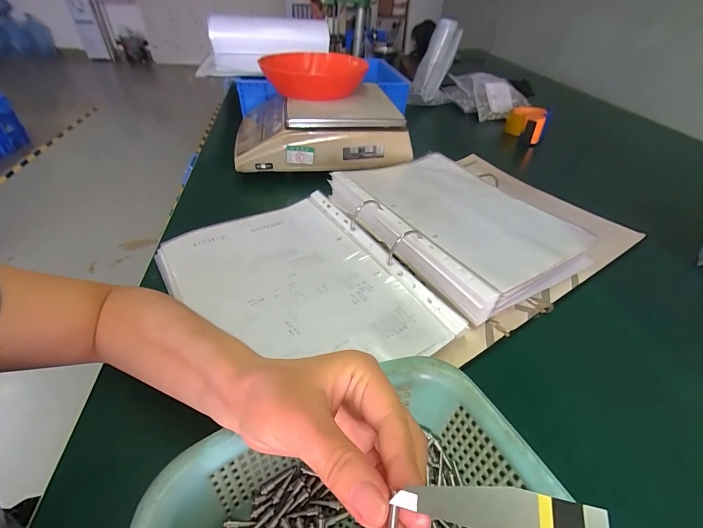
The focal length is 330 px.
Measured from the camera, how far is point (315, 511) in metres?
0.228

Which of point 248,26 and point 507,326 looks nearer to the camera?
point 507,326

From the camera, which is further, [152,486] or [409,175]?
[409,175]

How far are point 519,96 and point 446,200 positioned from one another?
25.44 inches

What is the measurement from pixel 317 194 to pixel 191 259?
0.201 metres

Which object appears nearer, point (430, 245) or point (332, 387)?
point (332, 387)

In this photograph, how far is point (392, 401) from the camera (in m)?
0.162

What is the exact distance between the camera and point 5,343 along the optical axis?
8.71 inches

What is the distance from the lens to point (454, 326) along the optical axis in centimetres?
33.6

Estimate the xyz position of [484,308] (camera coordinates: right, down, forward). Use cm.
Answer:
(13.8, 4.6, 34.3)

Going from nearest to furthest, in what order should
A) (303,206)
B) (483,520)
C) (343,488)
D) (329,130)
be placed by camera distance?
1. (483,520)
2. (343,488)
3. (303,206)
4. (329,130)

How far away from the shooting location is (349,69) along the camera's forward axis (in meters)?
0.646

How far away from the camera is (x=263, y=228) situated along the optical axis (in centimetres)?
44.7

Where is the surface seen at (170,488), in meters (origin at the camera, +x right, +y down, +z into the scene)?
(-0.100, 0.124, 0.183)

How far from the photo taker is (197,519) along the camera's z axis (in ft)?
0.635

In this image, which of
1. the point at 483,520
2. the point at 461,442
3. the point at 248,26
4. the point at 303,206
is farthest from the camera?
the point at 248,26

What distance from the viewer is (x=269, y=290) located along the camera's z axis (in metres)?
0.366

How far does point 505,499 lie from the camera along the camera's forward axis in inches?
4.56

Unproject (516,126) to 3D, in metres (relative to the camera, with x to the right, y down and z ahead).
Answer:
(0.402, -0.334, 0.806)

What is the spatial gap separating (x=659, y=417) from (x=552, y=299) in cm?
18.9

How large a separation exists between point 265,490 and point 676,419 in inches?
18.68

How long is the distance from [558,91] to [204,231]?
1.149 metres

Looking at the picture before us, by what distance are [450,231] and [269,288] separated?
0.779ft
